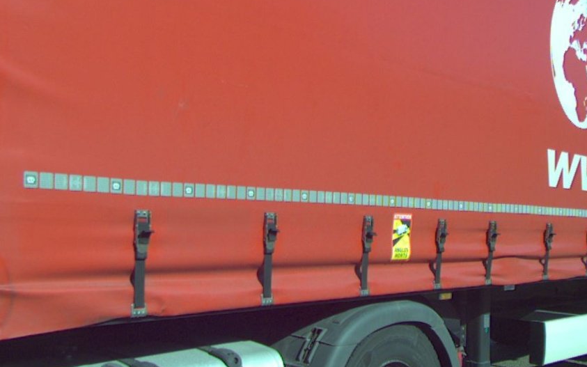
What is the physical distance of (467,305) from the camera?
5047 mm

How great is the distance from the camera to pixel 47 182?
2.25 metres

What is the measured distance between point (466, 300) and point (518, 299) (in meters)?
1.25

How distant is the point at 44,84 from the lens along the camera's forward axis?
2.26 metres

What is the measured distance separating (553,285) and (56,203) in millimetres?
4690

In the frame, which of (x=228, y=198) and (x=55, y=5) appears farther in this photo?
(x=228, y=198)

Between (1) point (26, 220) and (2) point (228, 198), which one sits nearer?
(1) point (26, 220)

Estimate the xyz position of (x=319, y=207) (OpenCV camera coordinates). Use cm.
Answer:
(13, 12, 366)

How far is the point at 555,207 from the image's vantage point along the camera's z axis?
489cm

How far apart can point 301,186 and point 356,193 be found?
259 mm

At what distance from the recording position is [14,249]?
2162mm

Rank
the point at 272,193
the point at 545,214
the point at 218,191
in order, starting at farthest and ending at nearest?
the point at 545,214 > the point at 272,193 > the point at 218,191

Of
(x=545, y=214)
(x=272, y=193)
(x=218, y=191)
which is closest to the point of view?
(x=218, y=191)

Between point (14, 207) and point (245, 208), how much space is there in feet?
4.48

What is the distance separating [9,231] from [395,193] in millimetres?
2177

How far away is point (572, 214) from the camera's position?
539 centimetres

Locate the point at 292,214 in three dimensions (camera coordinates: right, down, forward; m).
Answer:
(-0.02, 0.16, 3.60)

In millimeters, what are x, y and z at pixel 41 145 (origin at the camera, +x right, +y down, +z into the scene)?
(-837, -119, 2230)

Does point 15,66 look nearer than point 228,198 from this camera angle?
Yes

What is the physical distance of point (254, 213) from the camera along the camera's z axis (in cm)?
342

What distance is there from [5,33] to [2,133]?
428 millimetres

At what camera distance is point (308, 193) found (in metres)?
3.05

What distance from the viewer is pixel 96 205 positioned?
2.85 metres
